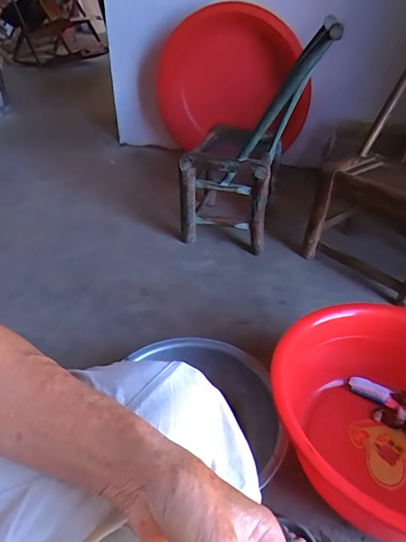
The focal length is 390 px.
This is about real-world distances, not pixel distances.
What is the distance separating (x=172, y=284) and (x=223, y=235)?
0.29 metres

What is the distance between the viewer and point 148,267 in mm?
1211

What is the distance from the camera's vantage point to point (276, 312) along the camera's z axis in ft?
3.55

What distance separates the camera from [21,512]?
27.1 centimetres

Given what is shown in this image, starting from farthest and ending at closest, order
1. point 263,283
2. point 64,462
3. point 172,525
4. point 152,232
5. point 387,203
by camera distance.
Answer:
point 152,232, point 263,283, point 387,203, point 64,462, point 172,525

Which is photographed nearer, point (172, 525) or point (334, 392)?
point (172, 525)

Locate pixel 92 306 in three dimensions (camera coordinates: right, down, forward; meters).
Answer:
(-0.310, 0.101, 1.102)

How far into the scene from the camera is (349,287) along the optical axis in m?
1.15

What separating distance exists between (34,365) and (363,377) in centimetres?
76.6

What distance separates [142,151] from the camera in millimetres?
1828

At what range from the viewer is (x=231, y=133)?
1.26 m

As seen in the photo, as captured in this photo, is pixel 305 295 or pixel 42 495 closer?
pixel 42 495

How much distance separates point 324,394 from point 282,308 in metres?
0.31

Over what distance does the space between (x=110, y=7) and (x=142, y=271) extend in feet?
3.75

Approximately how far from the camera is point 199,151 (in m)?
1.12

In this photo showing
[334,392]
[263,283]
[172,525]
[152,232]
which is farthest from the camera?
[152,232]

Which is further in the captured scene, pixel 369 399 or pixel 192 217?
pixel 192 217

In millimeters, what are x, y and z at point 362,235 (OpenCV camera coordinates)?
(550, -122, 1351)

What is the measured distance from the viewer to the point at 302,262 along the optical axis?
4.084 ft

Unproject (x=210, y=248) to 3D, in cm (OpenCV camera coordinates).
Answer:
(2.6, -7.3, 129.4)

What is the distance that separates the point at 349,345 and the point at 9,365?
740mm

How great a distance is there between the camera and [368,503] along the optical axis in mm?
515

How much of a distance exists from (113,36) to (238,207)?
0.92 m
